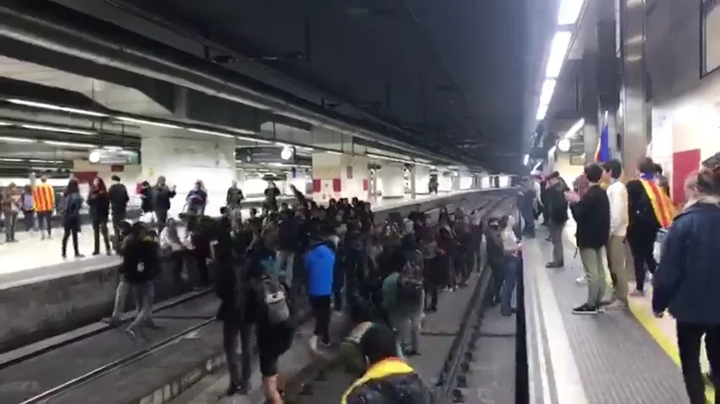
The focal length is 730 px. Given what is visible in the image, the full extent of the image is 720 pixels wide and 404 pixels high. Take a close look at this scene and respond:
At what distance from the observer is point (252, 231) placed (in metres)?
8.59

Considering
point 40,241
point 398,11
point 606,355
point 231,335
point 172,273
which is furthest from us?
point 40,241

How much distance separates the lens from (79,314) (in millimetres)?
13344

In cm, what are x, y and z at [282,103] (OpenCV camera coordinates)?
(-144, -183, 1337)

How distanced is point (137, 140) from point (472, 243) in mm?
15963

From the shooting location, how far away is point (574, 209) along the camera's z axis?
7.75 meters

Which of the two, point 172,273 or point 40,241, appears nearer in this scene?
point 172,273

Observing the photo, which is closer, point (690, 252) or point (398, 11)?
point (690, 252)

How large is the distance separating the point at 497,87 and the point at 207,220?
303 inches

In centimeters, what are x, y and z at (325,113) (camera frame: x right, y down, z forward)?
(-79, -201, 1641)

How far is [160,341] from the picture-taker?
40.8ft

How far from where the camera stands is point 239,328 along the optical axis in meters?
8.14

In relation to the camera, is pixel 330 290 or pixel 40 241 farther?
pixel 40 241

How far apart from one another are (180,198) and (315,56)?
854 cm

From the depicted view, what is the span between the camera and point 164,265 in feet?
54.6

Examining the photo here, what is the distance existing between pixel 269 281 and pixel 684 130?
5.17 meters

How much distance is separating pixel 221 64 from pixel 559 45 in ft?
17.5

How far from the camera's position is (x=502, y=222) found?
13.1 meters

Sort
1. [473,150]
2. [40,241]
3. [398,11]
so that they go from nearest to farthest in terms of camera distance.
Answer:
[398,11]
[40,241]
[473,150]

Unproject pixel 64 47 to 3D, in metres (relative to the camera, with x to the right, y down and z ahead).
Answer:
(-2.92, -1.53, 7.16)

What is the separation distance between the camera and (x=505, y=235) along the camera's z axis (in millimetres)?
12891

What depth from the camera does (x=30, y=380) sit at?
394 inches

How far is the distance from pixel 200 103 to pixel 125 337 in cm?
635
